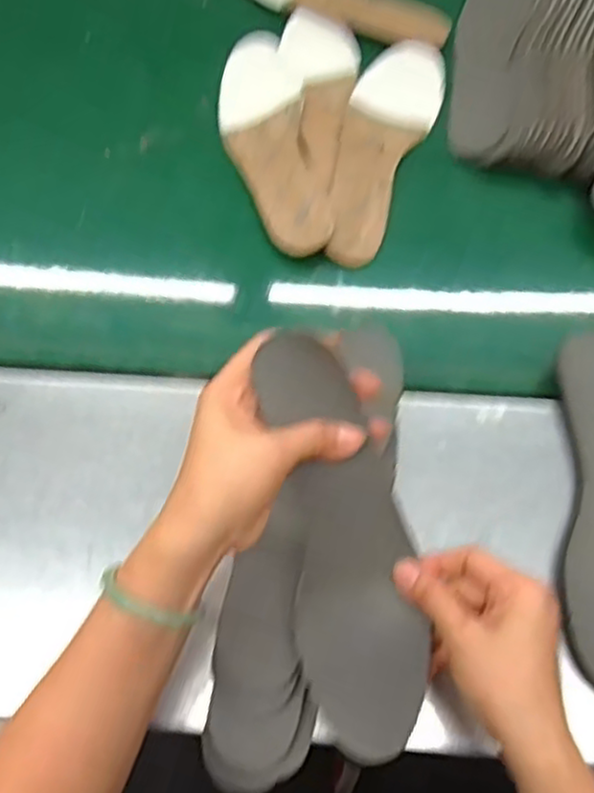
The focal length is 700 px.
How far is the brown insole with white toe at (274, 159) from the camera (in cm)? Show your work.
Endpoints: (246, 36), (295, 258)
Actual span ≈ 21.3 cm
Apparent span = sqrt((295 - 246)^2 + (258 - 36)^2) = 227 px
Depth = focal length * actual span / apparent span = 700 * 21.3 / 227 = 65.7 cm
